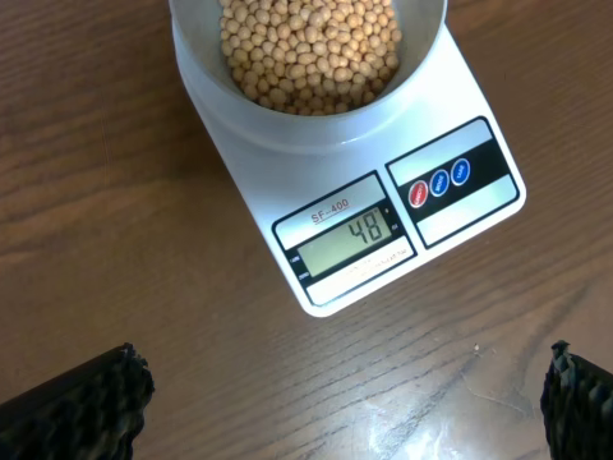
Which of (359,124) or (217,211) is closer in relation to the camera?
(359,124)

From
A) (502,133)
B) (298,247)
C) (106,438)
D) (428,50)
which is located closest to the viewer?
(106,438)

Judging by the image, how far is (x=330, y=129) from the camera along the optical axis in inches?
7.98

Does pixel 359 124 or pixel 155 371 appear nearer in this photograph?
pixel 359 124

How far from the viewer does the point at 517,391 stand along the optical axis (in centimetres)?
24.7

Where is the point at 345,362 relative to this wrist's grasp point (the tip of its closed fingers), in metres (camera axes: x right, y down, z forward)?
(0.015, 0.046, 0.155)

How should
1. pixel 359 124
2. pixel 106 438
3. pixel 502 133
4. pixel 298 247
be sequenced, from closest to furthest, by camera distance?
pixel 106 438 → pixel 359 124 → pixel 298 247 → pixel 502 133

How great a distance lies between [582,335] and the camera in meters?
0.25

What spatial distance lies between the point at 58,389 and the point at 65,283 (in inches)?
7.96

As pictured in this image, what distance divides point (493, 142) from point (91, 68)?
0.24 meters

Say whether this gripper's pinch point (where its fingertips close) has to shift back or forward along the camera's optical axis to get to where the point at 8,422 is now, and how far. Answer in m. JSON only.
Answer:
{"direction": "back", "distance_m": 0.028}

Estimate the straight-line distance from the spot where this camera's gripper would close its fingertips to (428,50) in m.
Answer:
0.14

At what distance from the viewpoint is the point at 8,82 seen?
26.3 centimetres

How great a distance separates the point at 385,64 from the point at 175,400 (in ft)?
0.73

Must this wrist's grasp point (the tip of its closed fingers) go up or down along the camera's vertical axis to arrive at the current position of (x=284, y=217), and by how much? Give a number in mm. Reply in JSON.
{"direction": "up", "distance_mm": 41}

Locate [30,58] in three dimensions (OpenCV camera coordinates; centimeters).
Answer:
(-16.3, -10.2, 26.3)

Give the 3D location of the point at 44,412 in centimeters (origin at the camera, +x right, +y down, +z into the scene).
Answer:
(-4.2, 3.0, 7.1)

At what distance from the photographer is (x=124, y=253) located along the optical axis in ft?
0.84

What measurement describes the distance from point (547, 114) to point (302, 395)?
237 millimetres

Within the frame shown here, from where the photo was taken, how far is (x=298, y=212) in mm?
234

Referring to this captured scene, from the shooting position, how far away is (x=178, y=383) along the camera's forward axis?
0.823 feet

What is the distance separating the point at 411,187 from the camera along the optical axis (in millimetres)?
235

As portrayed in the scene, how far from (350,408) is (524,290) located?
131 mm

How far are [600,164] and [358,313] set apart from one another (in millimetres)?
188

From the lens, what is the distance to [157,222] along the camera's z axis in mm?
256

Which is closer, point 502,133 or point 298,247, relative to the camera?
point 298,247

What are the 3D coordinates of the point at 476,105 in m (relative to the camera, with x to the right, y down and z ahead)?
(0.101, -0.073, 0.235)
